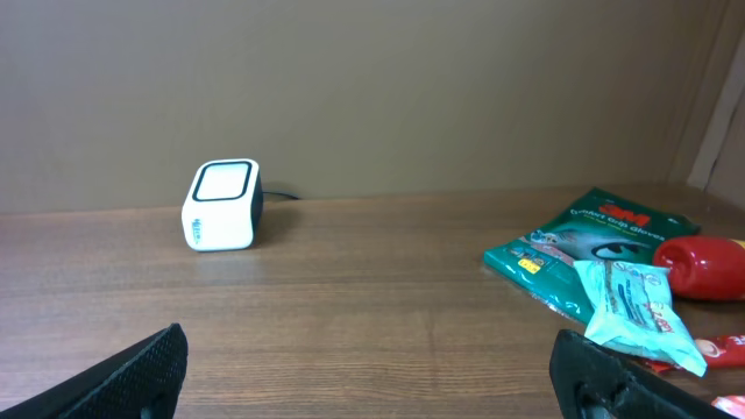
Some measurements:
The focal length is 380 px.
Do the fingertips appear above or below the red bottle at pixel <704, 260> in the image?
Below
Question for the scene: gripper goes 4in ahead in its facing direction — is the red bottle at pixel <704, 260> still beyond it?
Yes
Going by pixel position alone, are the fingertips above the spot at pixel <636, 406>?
Yes
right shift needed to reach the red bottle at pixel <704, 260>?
Yes
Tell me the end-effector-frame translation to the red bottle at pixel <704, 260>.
12.2in to the right, then 4.6in down, then 8.9in forward
